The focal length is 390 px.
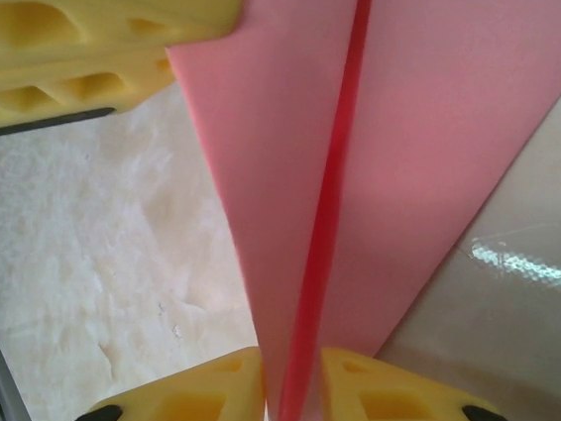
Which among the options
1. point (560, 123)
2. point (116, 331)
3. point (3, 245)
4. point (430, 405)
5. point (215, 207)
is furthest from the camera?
point (3, 245)

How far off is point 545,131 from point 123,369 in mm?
192

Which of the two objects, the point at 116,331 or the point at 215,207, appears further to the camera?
the point at 116,331

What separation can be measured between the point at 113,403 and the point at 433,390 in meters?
0.06

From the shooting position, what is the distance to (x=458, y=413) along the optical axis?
0.195ft

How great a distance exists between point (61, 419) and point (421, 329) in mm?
222

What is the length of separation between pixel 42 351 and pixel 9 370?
67 mm

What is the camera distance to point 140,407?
0.207ft

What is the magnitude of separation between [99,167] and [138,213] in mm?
61

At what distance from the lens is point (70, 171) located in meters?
0.27

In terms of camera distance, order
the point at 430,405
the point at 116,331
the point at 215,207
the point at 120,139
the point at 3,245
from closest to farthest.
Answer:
the point at 430,405 → the point at 215,207 → the point at 116,331 → the point at 120,139 → the point at 3,245

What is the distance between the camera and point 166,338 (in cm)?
16.6

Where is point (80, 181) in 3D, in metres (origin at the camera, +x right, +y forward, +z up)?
(-0.129, 0.254, 0.018)

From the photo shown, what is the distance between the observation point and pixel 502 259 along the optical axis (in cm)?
8.6

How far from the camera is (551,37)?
0.279 feet

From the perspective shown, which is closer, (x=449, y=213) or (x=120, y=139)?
(x=449, y=213)

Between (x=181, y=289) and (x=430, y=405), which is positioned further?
(x=181, y=289)

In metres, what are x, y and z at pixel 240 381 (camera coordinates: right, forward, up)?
(-0.007, 0.072, -0.032)

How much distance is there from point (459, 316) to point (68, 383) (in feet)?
0.73

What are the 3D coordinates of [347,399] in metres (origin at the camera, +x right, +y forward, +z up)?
(0.011, 0.065, -0.032)

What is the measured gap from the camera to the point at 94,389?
0.20 meters

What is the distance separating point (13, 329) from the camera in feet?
0.99

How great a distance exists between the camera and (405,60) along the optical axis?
0.324ft
